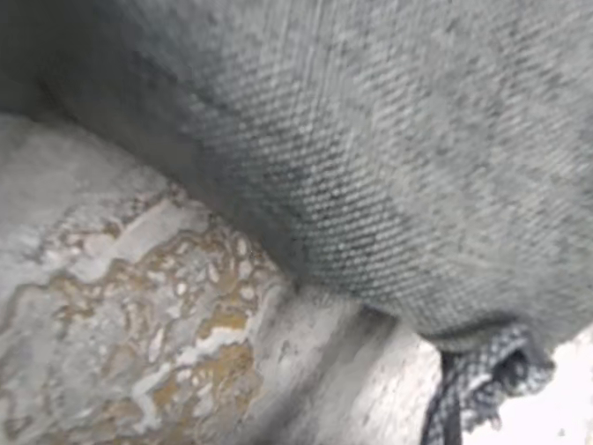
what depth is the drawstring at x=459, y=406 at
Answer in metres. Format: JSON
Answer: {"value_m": 0.095}
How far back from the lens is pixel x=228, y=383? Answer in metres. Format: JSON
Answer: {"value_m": 0.128}
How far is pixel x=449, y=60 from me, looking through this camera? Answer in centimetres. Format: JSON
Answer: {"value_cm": 8.4}
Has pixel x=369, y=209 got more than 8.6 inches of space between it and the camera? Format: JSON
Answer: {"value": false}
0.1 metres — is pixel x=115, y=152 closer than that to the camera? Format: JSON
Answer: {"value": false}
